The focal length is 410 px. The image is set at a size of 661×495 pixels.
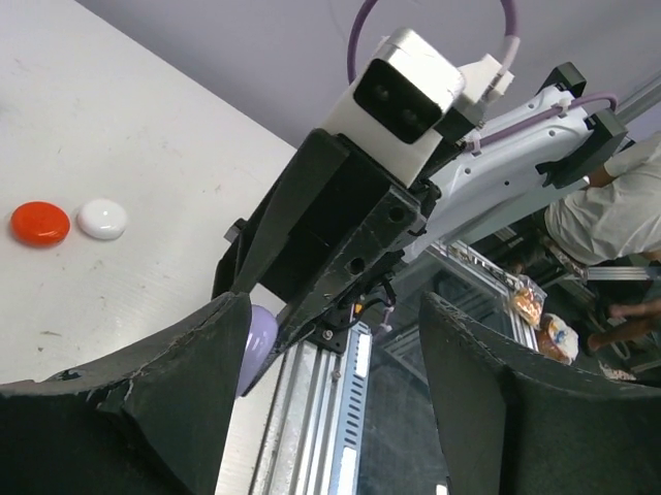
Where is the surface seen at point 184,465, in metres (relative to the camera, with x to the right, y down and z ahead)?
(-0.033, 0.048, 0.090)

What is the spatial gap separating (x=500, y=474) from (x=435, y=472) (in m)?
0.56

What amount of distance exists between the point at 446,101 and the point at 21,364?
398 millimetres

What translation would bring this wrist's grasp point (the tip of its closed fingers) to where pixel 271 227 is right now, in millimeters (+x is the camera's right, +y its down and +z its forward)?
(-30, -30, 50)

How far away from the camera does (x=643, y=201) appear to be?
50.49 inches

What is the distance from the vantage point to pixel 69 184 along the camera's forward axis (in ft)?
1.51

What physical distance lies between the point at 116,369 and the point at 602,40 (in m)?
0.80

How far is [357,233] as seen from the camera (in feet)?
0.67

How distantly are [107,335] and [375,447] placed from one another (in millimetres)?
347

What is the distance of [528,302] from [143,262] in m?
0.74

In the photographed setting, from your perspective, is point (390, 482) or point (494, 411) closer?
point (494, 411)

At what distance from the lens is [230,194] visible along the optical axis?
0.60 metres

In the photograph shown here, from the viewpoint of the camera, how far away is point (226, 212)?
0.58 meters

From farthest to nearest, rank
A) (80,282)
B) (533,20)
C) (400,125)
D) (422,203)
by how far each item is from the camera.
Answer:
(533,20) > (80,282) > (422,203) > (400,125)

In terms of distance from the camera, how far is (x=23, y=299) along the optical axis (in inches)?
14.74

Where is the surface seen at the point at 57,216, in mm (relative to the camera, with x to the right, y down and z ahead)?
(-284, -37, 416)

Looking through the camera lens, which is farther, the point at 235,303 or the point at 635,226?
the point at 635,226

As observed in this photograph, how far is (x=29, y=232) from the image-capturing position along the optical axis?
0.39m

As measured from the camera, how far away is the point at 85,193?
1.530 ft

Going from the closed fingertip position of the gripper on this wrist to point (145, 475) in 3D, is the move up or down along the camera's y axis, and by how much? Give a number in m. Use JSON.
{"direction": "down", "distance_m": 0.024}

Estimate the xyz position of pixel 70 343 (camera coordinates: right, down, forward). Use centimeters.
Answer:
(-24.5, 8.7, 37.8)

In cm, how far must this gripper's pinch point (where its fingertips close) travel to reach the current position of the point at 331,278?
5.4

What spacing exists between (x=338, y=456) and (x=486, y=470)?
1.471 feet

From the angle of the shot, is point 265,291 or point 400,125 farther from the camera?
point 265,291

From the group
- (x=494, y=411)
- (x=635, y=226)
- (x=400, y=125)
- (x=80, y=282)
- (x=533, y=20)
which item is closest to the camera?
(x=494, y=411)

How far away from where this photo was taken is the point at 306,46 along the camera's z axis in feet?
2.19

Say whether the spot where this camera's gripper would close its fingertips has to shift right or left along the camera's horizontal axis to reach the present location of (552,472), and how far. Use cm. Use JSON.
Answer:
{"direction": "right", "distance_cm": 3.3}
